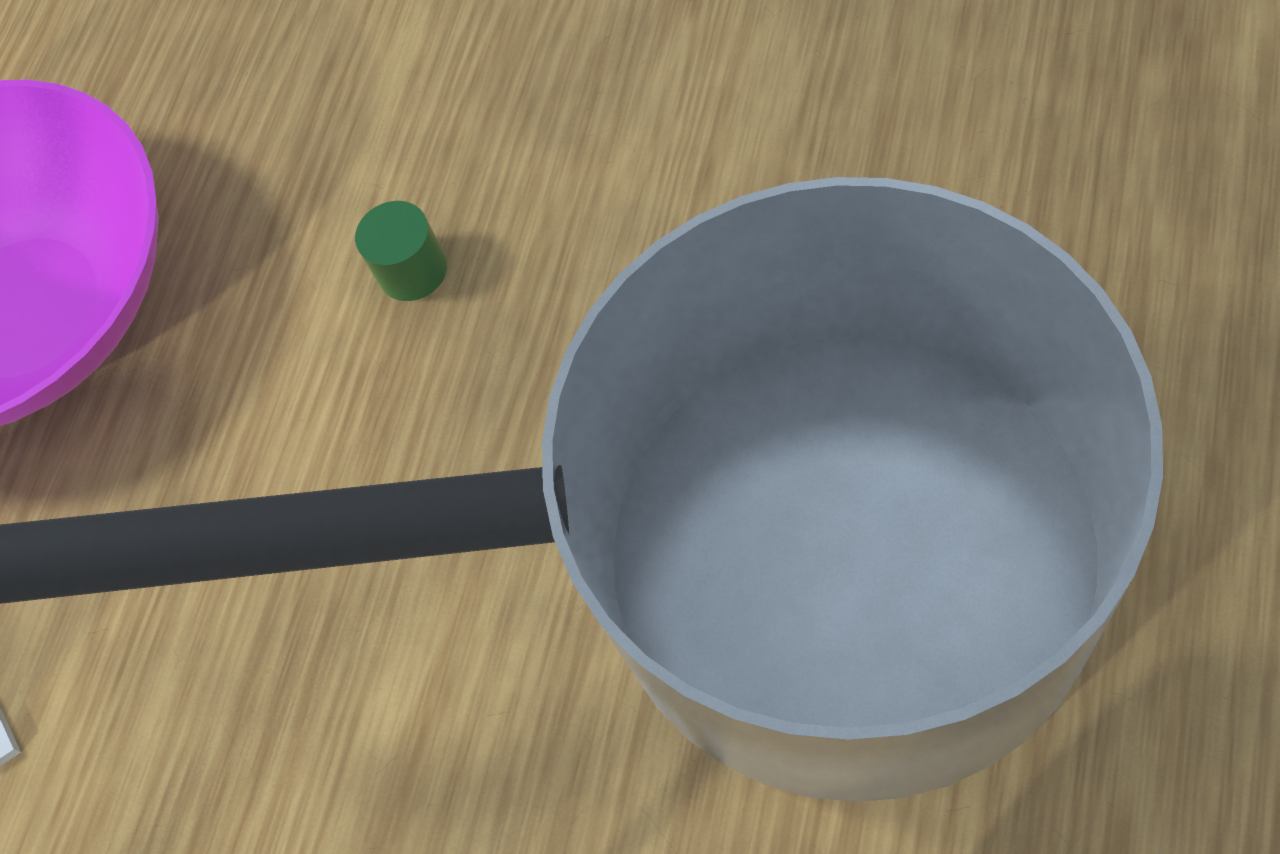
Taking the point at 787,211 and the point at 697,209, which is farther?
the point at 697,209

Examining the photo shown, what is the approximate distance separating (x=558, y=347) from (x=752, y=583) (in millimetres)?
118

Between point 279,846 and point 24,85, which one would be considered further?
point 24,85

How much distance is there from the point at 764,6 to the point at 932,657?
0.28 metres

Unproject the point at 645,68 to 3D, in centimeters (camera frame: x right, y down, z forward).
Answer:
(0.2, -14.4, 59.2)

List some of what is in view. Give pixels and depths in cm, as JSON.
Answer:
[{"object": "pot", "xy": [780, 487], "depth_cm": 50.3}]

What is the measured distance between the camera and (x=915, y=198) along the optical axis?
1.447ft

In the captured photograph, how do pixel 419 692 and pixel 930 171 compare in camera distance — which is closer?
pixel 419 692

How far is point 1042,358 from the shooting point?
18.51 inches

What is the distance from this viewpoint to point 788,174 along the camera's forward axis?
561 millimetres

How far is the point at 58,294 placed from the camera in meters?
0.58

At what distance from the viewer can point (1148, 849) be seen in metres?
0.44

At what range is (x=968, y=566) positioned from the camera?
481 mm

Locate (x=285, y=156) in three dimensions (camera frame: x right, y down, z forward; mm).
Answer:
(-144, -110, 601)

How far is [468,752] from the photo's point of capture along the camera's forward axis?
48.4 centimetres

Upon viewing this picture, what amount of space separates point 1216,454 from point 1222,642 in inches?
2.54

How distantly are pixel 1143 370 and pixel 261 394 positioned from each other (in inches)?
12.52

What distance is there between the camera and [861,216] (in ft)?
1.50
